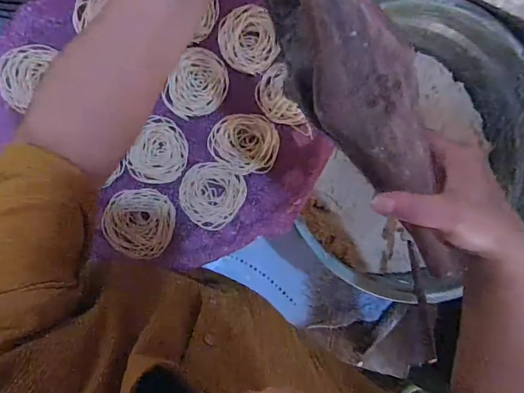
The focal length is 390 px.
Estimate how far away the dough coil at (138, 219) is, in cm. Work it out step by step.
Endpoints: (100, 222), (175, 222)
Physical span ~ 8.1 cm
Apparent span = 175 - 100 = 75 px
Depth = focal length * physical span / apparent span = 390 * 8.1 / 75 = 42.1 cm
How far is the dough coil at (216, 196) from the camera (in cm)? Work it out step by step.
Endpoints: (178, 191), (247, 191)
Physical span ~ 7.8 cm
Apparent span = 247 - 178 = 69 px
Depth = focal length * physical span / apparent span = 390 * 7.8 / 69 = 44.1 cm
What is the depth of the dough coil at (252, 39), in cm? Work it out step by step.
Endpoints: (252, 4), (252, 75)
Physical span ~ 8.2 cm
Apparent span = 75 - 4 = 71 px
Depth = focal length * physical span / apparent span = 390 * 8.2 / 71 = 45.0 cm
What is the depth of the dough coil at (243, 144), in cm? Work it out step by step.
Endpoints: (207, 144), (279, 144)
Physical span ~ 8.2 cm
Apparent span = 279 - 207 = 72 px
Depth = focal length * physical span / apparent span = 390 * 8.2 / 72 = 44.4 cm
